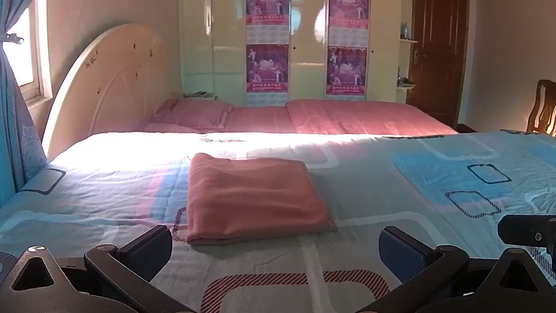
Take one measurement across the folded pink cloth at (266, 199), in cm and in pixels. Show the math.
Real span ≈ 24.3 cm
Edge pixels: (187, 199), (321, 199)
Span in pixels = 321 − 187 = 134 px
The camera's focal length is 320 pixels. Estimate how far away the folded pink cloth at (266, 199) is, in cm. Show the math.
Distance from the camera = focal length × real span / span in pixels = 320 × 24.3 / 134 = 58.0 cm
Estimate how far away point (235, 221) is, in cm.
50.2
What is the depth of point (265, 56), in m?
2.739
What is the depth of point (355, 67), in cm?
286.2
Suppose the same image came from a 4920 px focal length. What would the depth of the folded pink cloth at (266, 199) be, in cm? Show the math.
Distance from the camera = focal length × real span / span in pixels = 4920 × 24.3 / 134 = 892.2 cm
